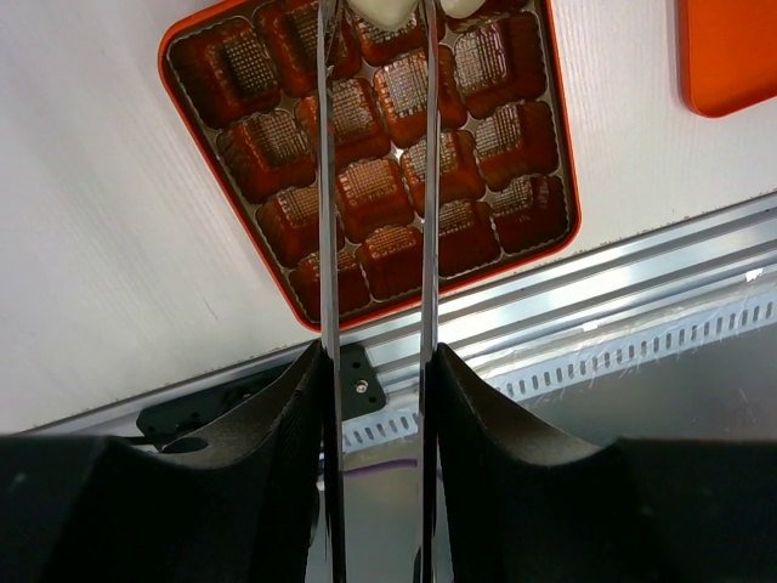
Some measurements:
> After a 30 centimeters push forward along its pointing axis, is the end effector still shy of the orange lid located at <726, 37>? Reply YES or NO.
NO.
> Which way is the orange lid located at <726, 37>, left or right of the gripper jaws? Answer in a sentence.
For alignment with the orange lid located at <726, 37>, the direction of travel is right.
